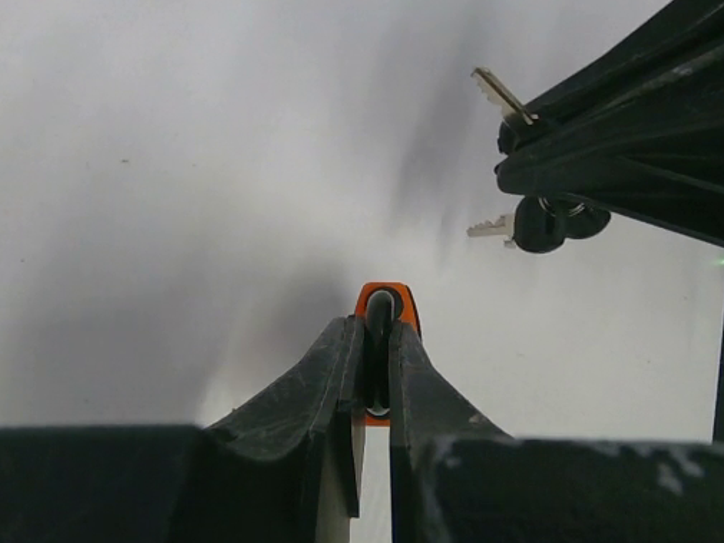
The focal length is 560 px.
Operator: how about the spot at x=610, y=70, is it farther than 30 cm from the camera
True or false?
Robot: False
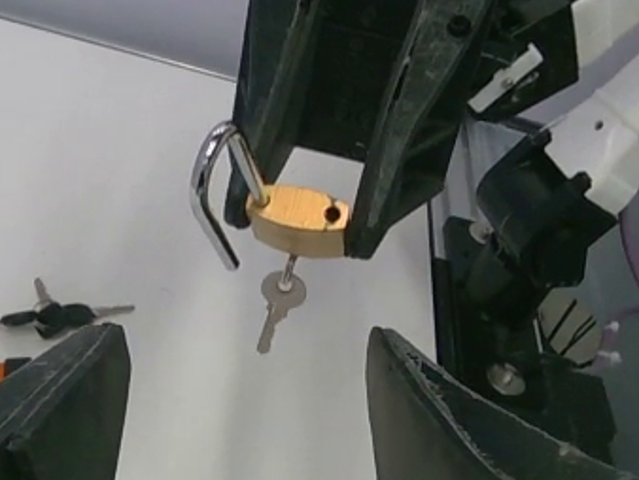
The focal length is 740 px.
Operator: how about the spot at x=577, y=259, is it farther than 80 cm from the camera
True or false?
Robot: False
